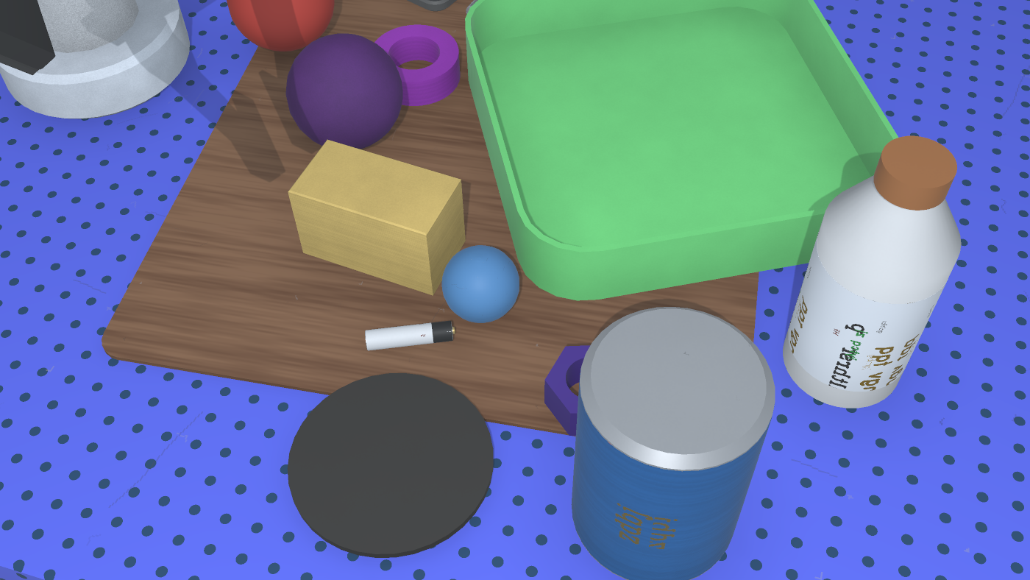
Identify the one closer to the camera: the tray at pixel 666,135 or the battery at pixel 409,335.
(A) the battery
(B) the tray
(A) the battery
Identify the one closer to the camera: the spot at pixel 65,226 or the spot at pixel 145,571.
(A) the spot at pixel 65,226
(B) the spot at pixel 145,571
(B) the spot at pixel 145,571
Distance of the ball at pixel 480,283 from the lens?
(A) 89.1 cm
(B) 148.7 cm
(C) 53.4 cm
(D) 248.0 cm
(C) 53.4 cm
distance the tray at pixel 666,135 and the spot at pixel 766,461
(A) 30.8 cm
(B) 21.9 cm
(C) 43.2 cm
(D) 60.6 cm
(B) 21.9 cm
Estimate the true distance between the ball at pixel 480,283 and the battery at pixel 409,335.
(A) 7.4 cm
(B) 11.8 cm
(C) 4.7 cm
(C) 4.7 cm
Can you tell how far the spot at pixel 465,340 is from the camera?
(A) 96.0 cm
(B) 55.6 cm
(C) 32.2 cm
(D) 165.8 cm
(B) 55.6 cm
